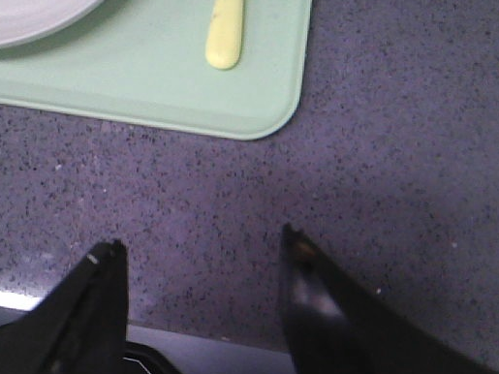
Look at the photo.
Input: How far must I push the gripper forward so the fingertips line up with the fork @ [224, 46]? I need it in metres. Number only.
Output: 0.211
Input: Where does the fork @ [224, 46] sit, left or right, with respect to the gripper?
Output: right
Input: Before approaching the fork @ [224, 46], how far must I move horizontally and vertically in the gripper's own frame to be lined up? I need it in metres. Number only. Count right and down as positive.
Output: [0.016, -0.022]
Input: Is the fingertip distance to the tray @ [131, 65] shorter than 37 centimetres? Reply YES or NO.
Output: YES
